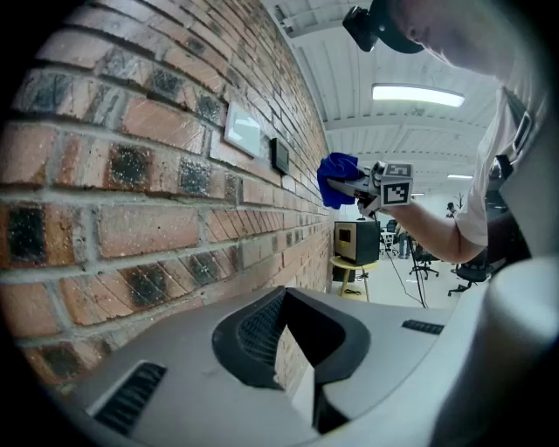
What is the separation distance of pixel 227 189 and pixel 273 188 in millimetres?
156

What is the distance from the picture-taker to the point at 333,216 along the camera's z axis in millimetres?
2009

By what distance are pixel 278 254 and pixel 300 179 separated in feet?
1.12

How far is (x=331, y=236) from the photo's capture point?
182.0cm

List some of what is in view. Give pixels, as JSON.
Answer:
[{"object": "strip light", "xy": [418, 94]}]

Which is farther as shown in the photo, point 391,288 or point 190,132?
point 391,288

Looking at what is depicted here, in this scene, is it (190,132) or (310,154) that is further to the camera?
(310,154)

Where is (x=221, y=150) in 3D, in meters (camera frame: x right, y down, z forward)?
(-0.095, -0.115, 0.184)

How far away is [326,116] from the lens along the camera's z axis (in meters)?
1.68

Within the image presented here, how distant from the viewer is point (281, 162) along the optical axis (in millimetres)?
349

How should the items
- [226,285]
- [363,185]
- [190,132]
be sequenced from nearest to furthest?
1. [190,132]
2. [226,285]
3. [363,185]

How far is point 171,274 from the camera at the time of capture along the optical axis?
120mm

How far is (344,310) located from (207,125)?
0.861 ft

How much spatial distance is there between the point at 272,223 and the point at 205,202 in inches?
7.50

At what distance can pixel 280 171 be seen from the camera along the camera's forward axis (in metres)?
0.36

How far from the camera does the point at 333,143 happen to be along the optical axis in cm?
232.9

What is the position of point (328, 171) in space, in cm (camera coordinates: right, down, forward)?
(10.3, -11.0, 26.5)

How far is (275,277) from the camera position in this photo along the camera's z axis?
1.134 ft
